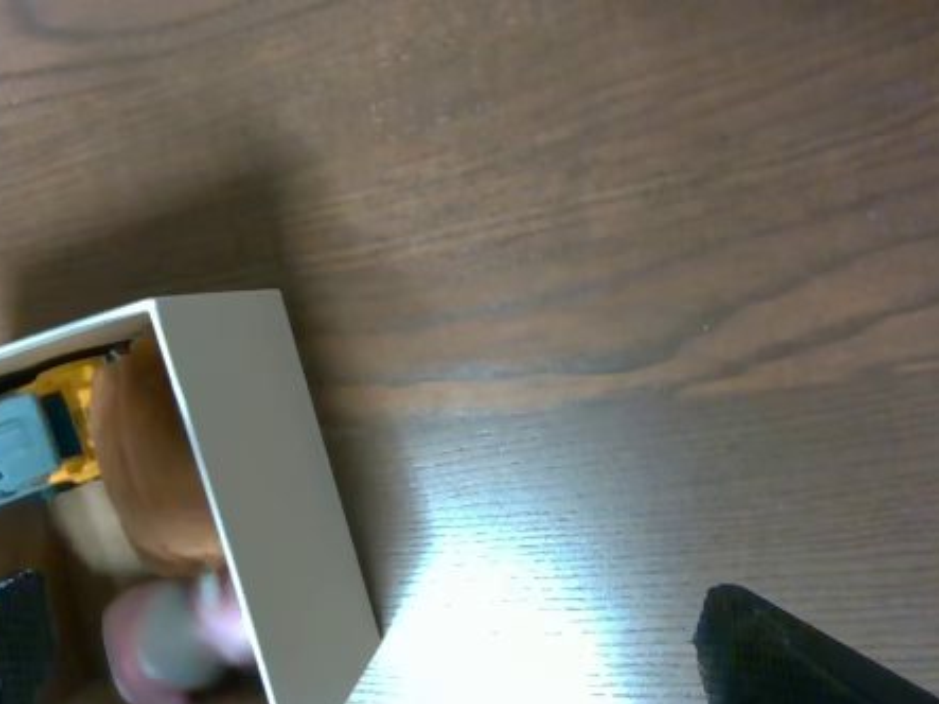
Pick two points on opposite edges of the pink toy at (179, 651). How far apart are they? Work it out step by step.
True size ~ 5.5 cm
Edge pixels: (162, 581), (190, 692)
Apparent size = sqrt((190 - 162)**2 + (692 - 581)**2) = 114 px
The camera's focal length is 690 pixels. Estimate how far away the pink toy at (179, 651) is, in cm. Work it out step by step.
Distance from the camera = focal length * true size / apparent size = 690 * 5.5 / 114 = 33.3 cm
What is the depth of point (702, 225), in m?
0.28
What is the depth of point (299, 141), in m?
0.32
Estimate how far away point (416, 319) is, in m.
0.32
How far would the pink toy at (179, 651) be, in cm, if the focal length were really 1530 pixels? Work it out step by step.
Distance from the camera = focal length * true size / apparent size = 1530 * 5.5 / 114 = 73.8 cm
